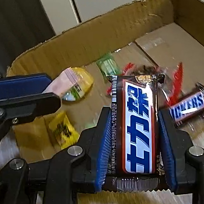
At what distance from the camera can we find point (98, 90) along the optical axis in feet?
0.794

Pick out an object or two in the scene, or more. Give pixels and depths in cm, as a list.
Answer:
- Snickers (191, 106): 18.2 cm
- brown bar (135, 124): 10.6 cm

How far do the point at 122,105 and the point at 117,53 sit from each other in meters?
0.170

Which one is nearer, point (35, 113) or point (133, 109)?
point (133, 109)

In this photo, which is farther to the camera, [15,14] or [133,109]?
[15,14]

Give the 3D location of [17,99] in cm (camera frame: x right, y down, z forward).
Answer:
(-6.2, 0.0, 13.2)

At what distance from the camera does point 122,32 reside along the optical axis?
0.822ft

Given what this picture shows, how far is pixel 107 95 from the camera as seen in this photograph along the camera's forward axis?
23.6cm

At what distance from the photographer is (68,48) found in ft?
0.778

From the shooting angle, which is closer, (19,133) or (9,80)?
(9,80)

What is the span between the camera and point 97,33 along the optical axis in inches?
9.38

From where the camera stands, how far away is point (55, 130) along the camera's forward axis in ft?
0.715

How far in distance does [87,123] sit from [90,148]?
0.444ft

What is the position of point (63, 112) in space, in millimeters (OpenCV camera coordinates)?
(-46, 13, 230)

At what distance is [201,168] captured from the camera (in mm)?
66

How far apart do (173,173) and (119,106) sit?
0.165 feet

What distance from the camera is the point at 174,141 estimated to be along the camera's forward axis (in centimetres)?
8.6

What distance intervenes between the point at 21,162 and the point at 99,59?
20.8cm
